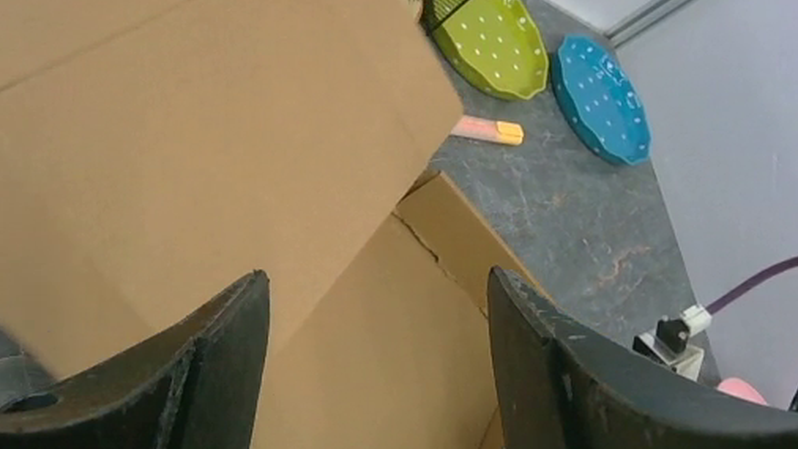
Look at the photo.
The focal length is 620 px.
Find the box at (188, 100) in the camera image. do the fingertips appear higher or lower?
lower
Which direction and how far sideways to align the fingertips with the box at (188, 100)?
left 9.8cm
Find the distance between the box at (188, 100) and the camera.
approximately 31.6cm
